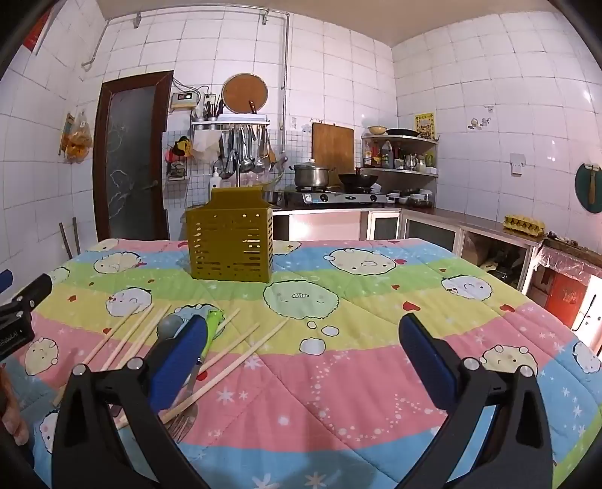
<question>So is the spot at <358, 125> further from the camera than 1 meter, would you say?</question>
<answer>Yes.</answer>
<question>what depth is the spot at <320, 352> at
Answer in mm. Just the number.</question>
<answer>229</answer>
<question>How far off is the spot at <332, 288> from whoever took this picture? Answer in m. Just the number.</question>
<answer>0.374</answer>
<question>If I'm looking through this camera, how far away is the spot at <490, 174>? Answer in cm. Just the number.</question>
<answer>134.0</answer>
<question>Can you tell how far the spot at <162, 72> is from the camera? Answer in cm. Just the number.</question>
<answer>116.6</answer>
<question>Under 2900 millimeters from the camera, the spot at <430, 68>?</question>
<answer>Yes.</answer>
